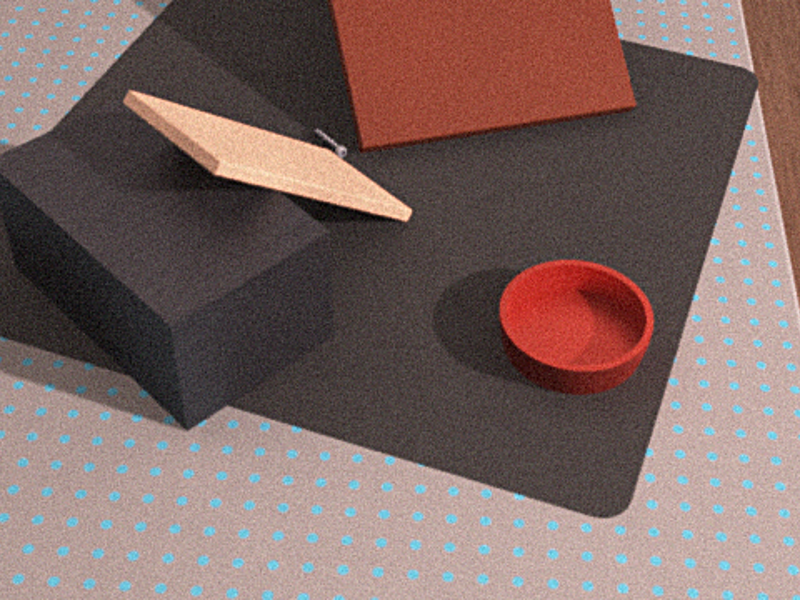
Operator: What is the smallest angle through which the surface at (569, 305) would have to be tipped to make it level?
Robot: 0°
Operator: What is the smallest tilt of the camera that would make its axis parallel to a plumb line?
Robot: 45°
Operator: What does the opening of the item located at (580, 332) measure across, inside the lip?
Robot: 47 mm
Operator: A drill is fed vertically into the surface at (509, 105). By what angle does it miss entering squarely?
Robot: 35°
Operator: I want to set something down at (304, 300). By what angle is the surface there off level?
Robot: 90°
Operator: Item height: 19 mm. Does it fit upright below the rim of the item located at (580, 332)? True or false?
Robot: false
